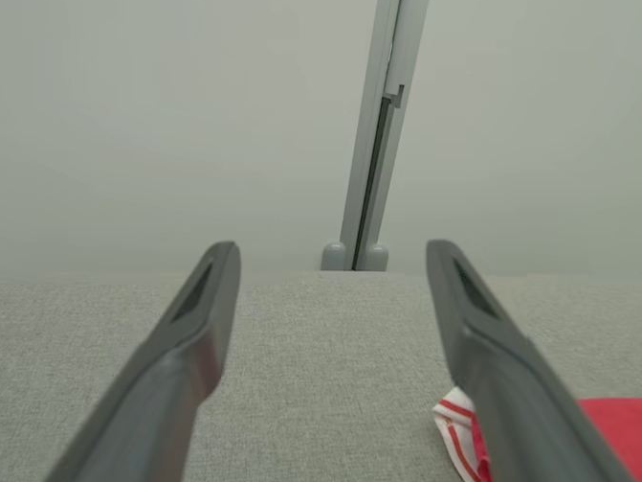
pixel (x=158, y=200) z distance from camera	69 centimeters
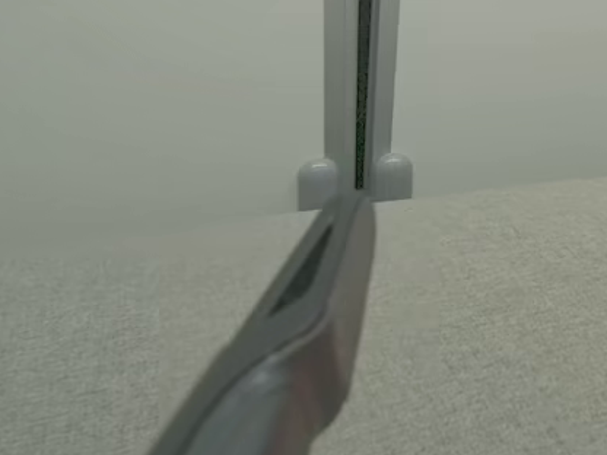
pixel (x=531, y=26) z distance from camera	67 centimeters
